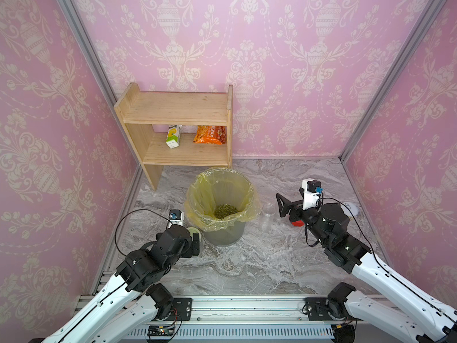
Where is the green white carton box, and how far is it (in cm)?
(172, 140), 94.2 cm
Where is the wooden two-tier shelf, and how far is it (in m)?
(150, 148), 0.979 m
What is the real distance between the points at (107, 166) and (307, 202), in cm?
86.1
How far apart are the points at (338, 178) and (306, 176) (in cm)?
16.7
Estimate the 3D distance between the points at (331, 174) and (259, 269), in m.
0.656
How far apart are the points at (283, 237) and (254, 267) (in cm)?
18.5
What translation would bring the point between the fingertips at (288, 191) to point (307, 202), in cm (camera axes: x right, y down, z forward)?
2.9, 2.5, -10.4
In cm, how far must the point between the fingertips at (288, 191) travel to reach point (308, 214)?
12.3
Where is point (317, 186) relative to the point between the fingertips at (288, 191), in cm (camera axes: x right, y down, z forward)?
4.7, -2.5, -13.2
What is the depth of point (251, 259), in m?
0.869
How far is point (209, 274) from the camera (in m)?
0.833
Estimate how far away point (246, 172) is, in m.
1.168
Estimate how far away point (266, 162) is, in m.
1.217
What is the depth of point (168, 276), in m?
0.829
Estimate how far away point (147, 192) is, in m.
1.084
